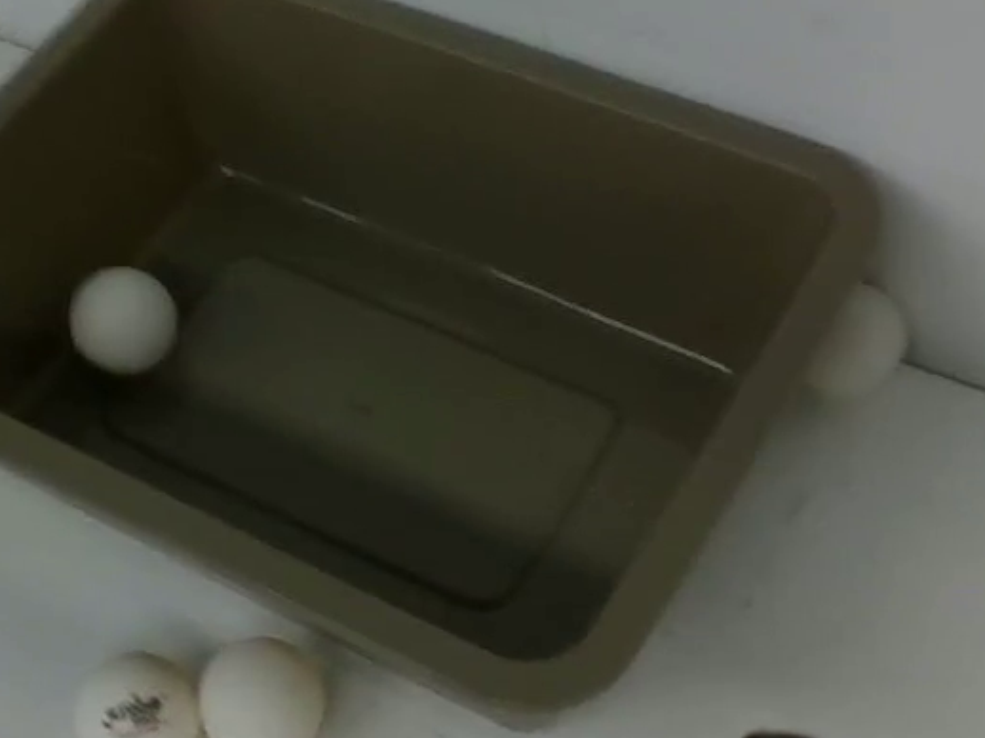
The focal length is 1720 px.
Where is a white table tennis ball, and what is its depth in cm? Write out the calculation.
Location: (126, 318)
Edges: (71, 321), (177, 321)
Span in pixels = 177 − 71 = 106 px
Physical span ≈ 4.0 cm
Depth = focal length × physical span / span in pixels = 1720 × 4.0 / 106 = 64.9 cm
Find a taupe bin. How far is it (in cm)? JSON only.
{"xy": [506, 261], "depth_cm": 67.0}
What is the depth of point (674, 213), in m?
0.60
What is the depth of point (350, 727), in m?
0.58
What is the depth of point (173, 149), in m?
0.70
